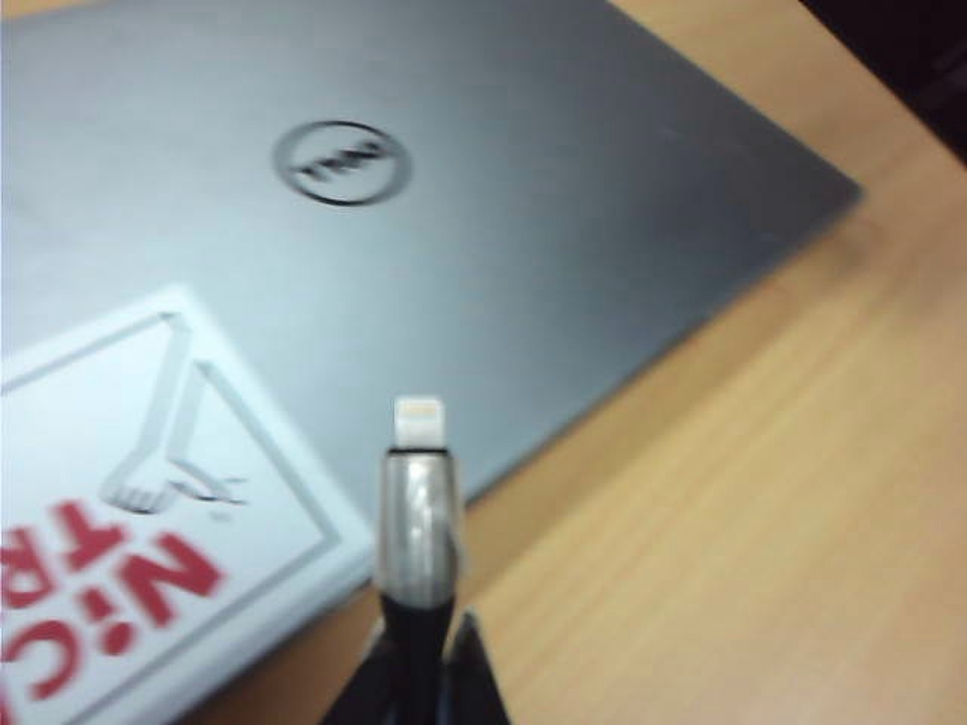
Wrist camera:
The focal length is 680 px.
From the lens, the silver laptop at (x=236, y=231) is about 20 centimeters away.
